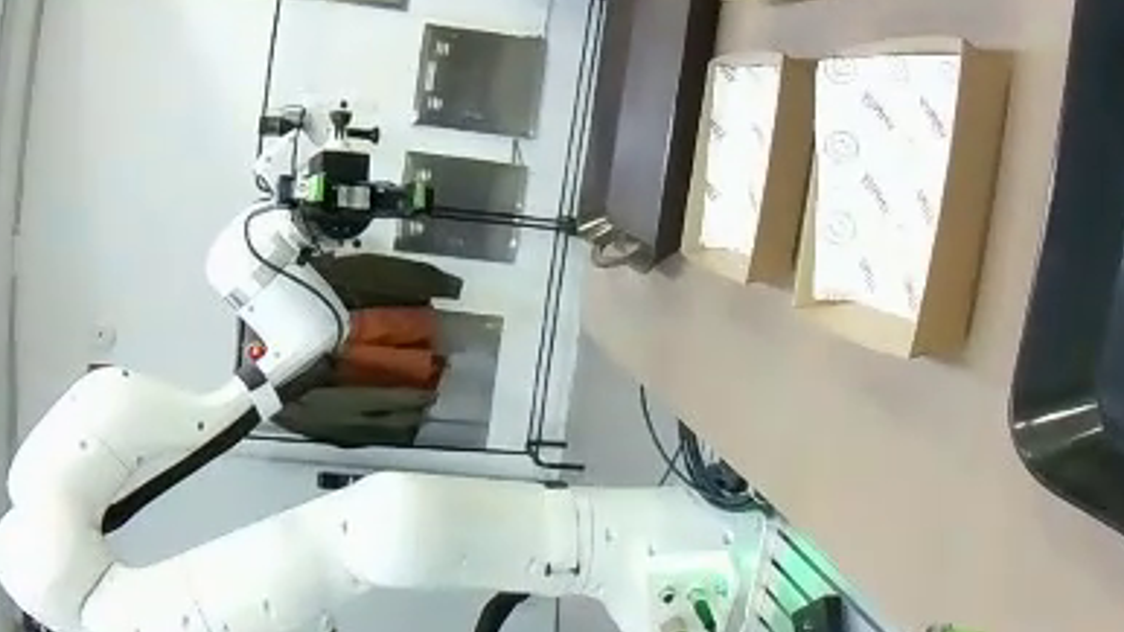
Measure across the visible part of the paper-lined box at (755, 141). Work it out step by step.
True span ≈ 14.7 cm
Opposite edges: (736, 277), (768, 52)
Apparent span = √((768 − 736)² + (277 − 52)²) = 227 px
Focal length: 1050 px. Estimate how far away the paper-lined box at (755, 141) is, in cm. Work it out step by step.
Depth = focal length × true span / apparent span = 1050 × 14.7 / 227 = 68.0 cm
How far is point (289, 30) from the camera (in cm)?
414.1
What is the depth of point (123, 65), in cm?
400.8
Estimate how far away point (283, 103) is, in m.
4.20
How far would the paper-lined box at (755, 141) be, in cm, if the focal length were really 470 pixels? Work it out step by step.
Depth = focal length × true span / apparent span = 470 × 14.7 / 227 = 30.4 cm
